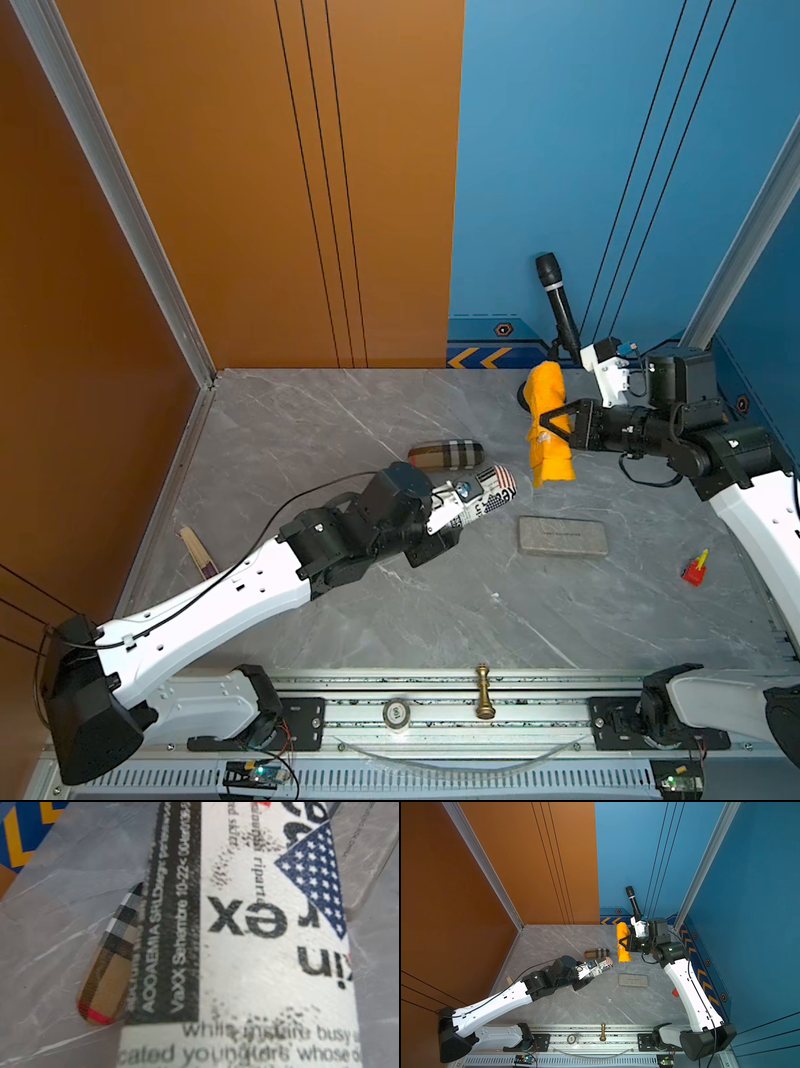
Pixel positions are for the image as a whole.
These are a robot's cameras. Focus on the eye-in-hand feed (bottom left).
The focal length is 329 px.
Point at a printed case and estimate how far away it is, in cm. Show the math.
Position in the image: (245, 938)
Edge pixels: (130, 986), (354, 986)
Apparent size = 354 − 130 = 224 px
Actual size ≈ 5.6 cm
Depth = focal length × actual size / apparent size = 329 × 5.6 / 224 = 8.2 cm
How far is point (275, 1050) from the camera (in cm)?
6.8
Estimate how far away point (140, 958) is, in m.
0.079
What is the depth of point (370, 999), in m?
0.304
